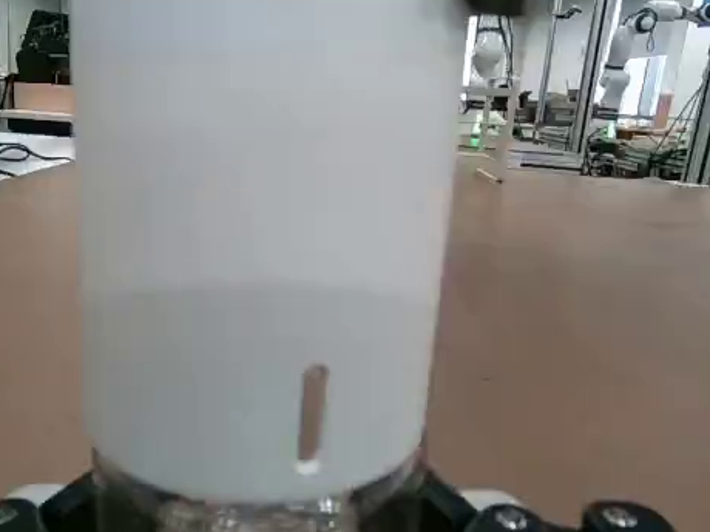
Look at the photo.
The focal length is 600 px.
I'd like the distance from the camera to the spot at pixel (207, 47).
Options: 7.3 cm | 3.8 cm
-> 7.3 cm
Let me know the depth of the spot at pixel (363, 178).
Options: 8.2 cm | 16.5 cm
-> 8.2 cm
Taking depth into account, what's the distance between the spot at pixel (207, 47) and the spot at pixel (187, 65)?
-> 0.4 cm.
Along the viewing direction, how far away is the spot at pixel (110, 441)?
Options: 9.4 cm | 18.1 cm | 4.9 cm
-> 9.4 cm
